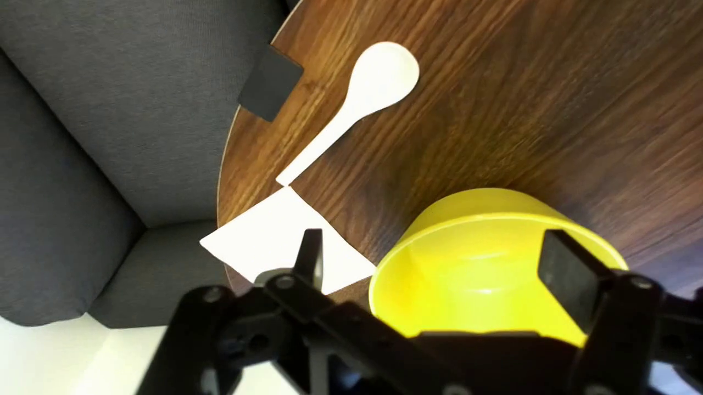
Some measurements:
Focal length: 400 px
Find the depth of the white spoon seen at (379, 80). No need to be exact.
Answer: 260 millimeters.
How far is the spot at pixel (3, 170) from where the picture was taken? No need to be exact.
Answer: 1017 millimeters from the camera.
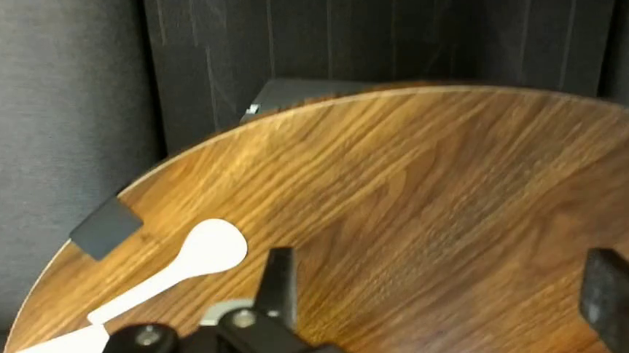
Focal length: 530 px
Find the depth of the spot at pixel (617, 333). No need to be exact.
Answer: 134 millimeters.
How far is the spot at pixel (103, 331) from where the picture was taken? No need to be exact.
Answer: 414 millimeters from the camera.
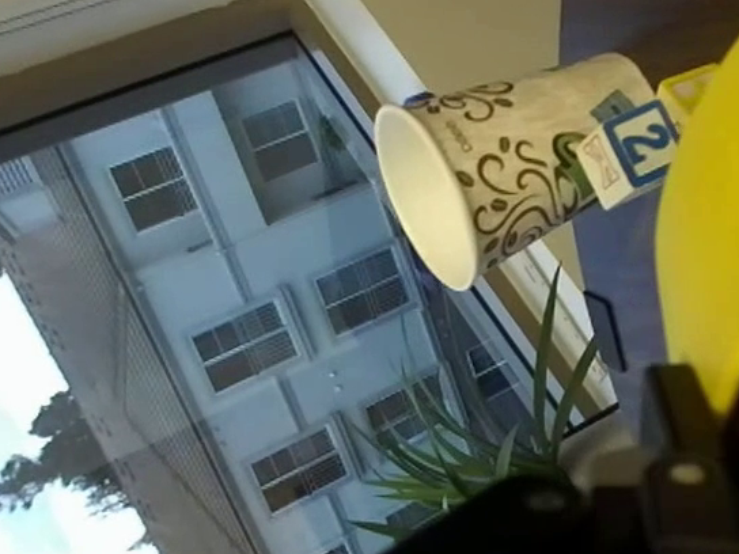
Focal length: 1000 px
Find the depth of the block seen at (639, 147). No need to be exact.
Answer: 389 millimeters.
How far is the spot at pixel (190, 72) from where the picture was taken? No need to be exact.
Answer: 1584 millimeters from the camera.
